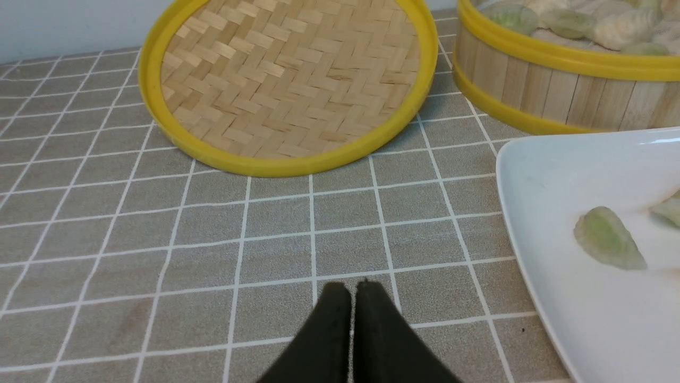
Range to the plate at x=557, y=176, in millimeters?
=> It's about 332 millimeters away.
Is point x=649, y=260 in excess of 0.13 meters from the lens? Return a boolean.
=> True
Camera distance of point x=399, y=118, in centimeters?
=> About 38.4 centimeters.
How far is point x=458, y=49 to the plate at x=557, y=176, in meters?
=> About 0.163 meters, straight-line.
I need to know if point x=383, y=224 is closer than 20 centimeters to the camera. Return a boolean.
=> False
